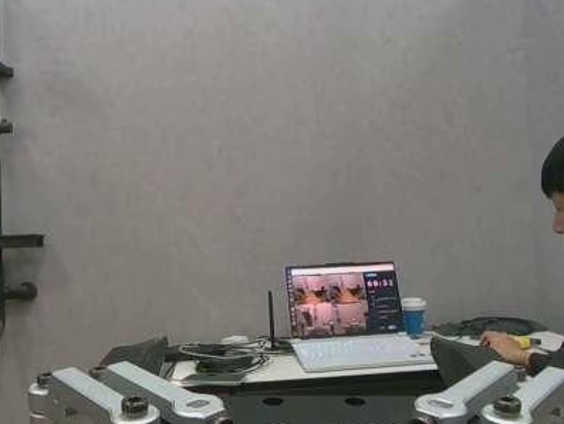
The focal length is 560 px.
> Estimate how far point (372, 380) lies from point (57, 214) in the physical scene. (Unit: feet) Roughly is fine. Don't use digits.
four feet
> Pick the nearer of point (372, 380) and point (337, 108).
point (372, 380)
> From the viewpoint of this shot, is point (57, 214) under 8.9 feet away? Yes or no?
yes
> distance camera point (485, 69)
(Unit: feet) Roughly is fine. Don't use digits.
seven feet
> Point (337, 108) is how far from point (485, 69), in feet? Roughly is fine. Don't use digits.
two feet
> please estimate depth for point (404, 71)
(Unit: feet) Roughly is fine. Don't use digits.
six feet
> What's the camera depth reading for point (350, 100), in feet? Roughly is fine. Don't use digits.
six feet
